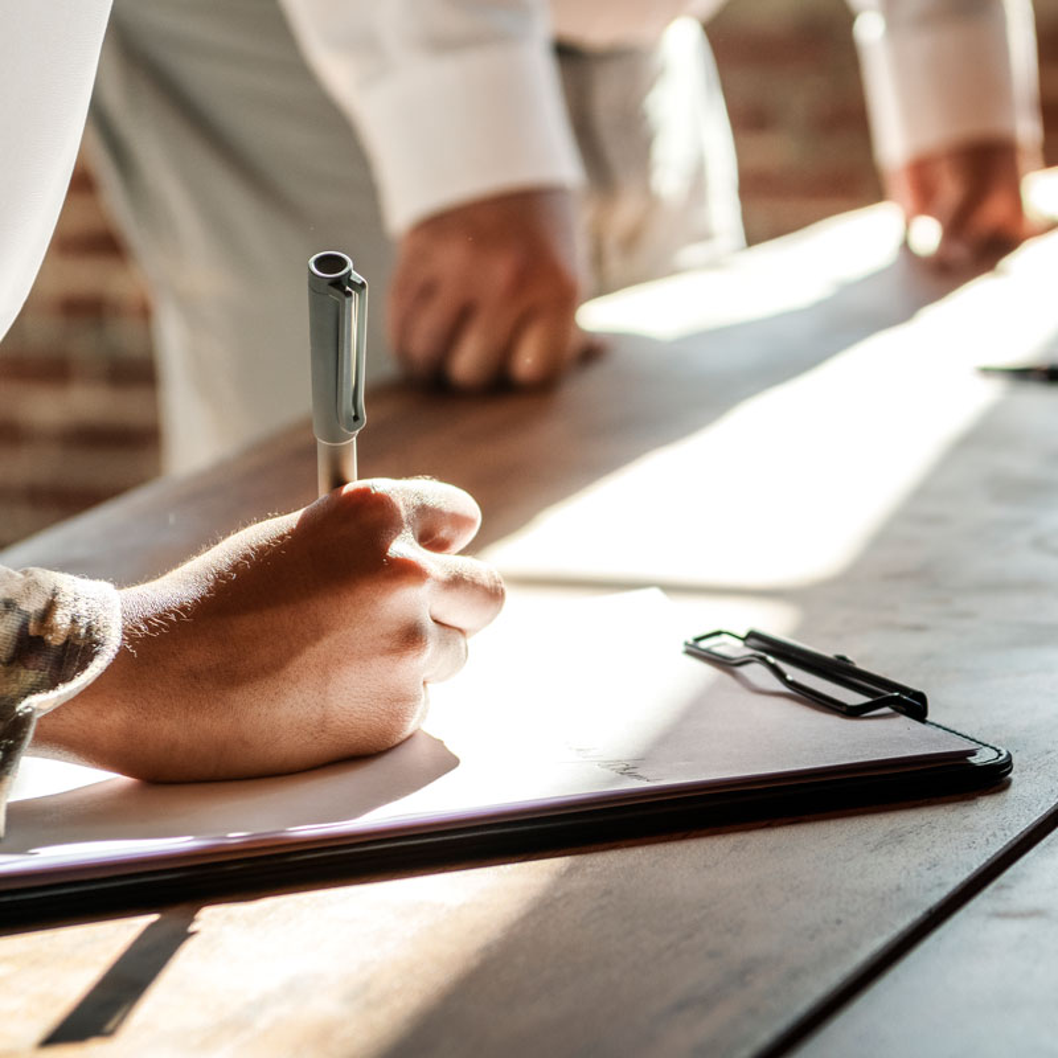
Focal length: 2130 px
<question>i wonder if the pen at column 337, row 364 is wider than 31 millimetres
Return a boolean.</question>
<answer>False</answer>
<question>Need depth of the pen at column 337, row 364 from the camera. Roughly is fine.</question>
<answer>612 millimetres.</answer>
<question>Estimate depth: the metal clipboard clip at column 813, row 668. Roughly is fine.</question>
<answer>678 millimetres.</answer>
